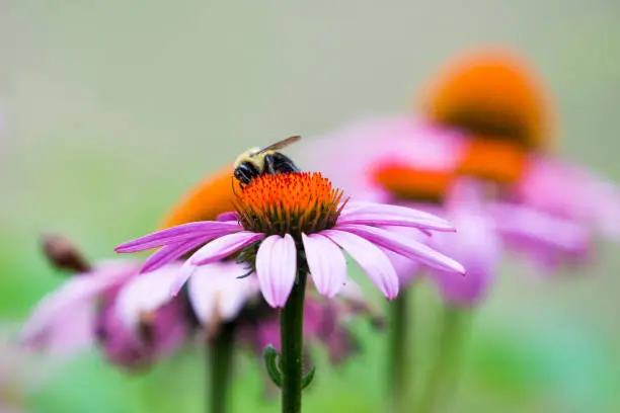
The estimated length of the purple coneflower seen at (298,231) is 7.6 centimetres.
